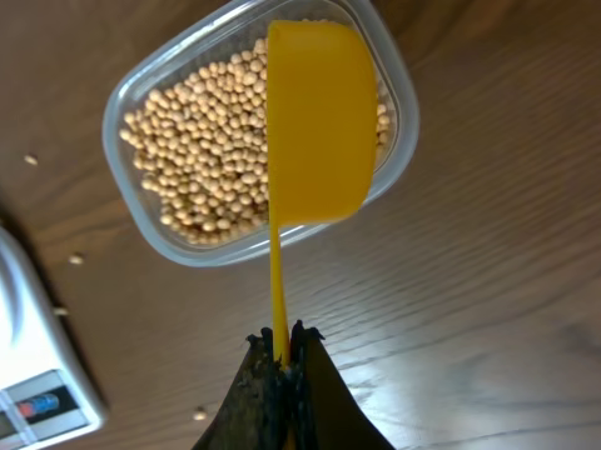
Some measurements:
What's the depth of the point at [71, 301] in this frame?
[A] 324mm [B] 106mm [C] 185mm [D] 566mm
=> [A] 324mm
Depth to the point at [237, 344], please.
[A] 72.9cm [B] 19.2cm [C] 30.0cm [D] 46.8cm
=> [C] 30.0cm
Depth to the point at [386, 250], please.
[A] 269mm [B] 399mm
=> [A] 269mm
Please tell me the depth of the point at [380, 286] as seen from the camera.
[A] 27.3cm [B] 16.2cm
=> [A] 27.3cm
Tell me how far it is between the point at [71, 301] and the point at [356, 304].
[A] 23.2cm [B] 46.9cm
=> [A] 23.2cm
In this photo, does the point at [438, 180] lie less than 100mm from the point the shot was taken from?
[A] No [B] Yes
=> [A] No
